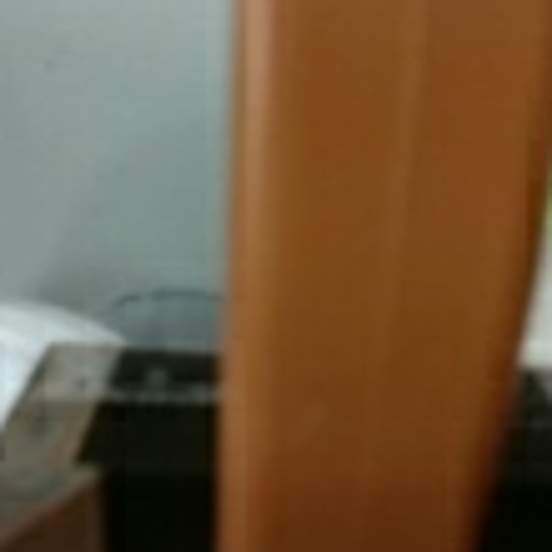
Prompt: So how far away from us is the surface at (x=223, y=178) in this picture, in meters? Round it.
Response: 0.31 metres

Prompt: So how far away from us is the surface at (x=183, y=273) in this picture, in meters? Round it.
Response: 0.32 metres

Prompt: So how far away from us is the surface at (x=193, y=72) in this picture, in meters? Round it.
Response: 0.31 metres

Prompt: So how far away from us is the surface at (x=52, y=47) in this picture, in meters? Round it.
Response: 0.34 metres

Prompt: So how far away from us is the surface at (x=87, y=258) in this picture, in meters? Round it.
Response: 0.35 metres

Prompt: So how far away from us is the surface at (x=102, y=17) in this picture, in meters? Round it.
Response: 0.33 metres

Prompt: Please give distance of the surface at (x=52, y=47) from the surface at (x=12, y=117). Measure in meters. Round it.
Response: 0.04 metres

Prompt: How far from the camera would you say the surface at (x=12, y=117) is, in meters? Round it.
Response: 0.35 metres

